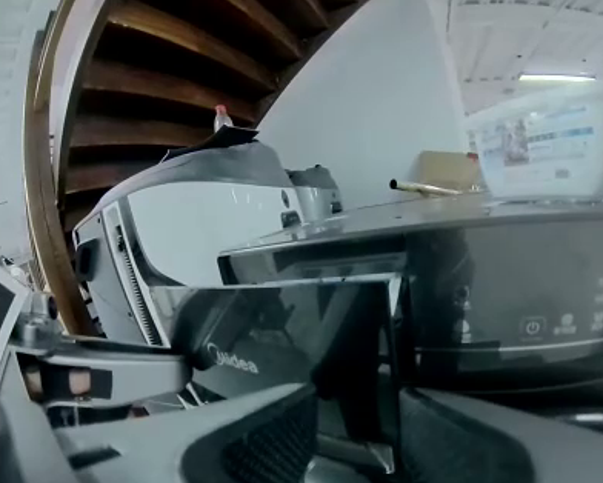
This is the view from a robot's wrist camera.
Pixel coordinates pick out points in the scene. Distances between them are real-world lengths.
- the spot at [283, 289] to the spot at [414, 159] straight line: 155.1 centimeters
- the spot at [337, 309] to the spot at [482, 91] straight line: 417.6 centimeters
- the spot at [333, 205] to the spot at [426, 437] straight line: 122.3 centimeters
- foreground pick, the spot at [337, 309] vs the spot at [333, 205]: the spot at [337, 309]
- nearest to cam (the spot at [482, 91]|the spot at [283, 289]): the spot at [283, 289]
